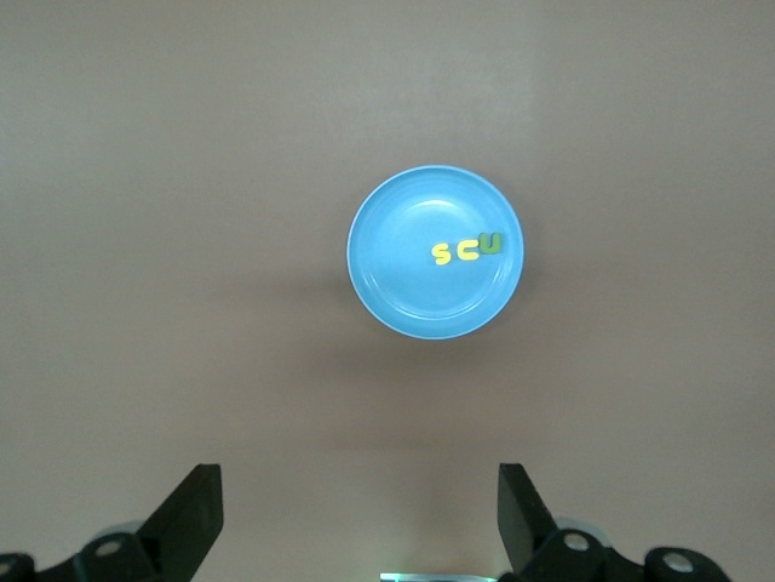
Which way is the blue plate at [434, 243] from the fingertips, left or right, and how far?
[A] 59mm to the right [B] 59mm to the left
[A]
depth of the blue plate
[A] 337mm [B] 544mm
[B]
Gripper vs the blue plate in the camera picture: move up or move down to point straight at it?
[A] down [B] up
[B]
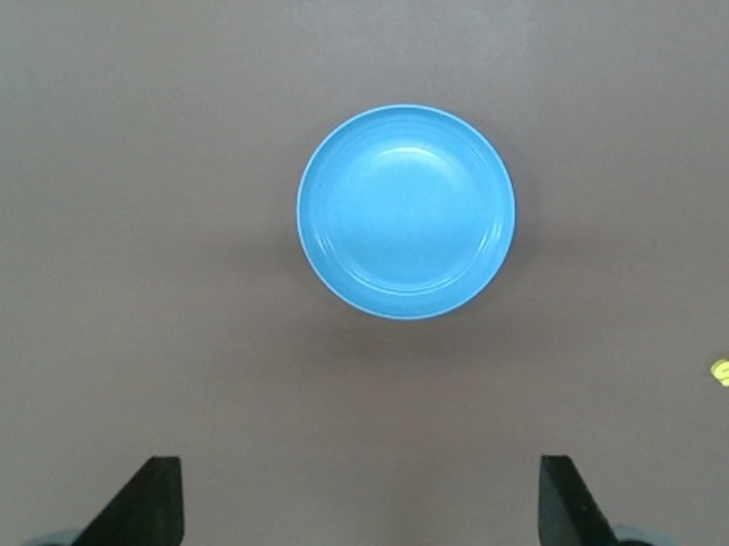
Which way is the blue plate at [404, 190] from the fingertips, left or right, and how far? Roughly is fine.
13mm to the right
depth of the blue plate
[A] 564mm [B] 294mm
[A]
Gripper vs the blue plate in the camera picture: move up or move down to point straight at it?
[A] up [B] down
[A]
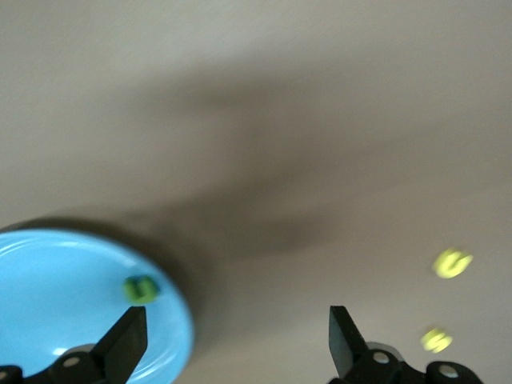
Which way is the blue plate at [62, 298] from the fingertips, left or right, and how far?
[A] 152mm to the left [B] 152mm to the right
[A]
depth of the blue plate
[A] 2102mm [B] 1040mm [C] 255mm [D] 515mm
[C]
